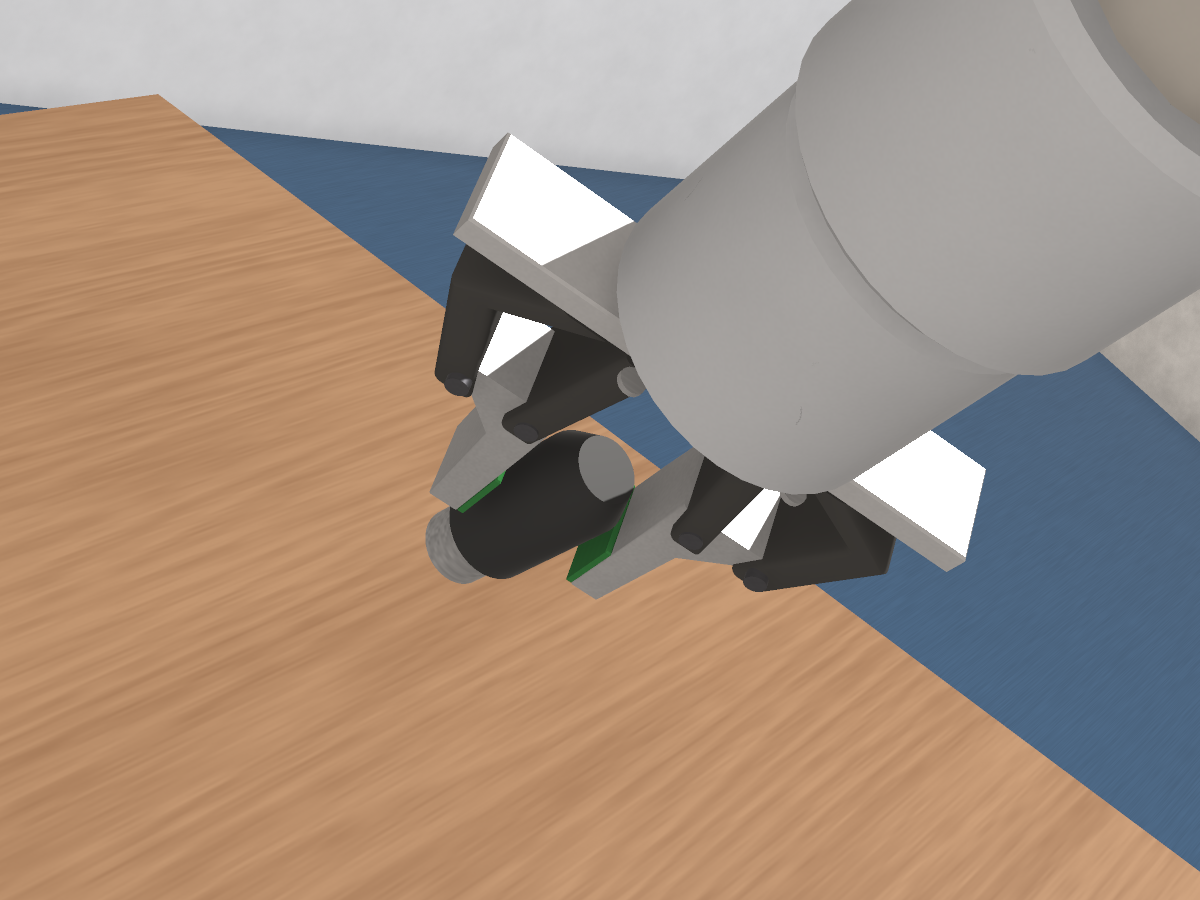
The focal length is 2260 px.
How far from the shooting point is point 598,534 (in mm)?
424

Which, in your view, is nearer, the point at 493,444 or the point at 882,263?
the point at 882,263

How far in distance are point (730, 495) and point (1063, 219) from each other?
11.2cm

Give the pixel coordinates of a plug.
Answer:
(535, 509)

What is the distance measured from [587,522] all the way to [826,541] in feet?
0.148

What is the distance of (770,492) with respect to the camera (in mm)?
422

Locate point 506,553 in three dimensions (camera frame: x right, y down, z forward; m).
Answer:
(-0.018, 0.020, 0.432)

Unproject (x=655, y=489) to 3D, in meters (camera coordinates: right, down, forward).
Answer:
(0.010, 0.007, 0.426)

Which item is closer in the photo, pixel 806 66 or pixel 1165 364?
pixel 806 66

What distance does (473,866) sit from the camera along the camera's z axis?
52.5 cm

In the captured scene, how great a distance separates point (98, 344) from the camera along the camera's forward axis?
645 millimetres

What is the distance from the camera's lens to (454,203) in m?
2.775

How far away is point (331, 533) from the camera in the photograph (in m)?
0.615

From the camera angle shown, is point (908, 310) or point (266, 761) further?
point (266, 761)

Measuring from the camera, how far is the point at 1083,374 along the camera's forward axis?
3187 millimetres

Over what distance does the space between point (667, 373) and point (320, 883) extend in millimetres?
191

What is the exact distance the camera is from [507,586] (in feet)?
2.067

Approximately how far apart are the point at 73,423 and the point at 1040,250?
1.192 feet
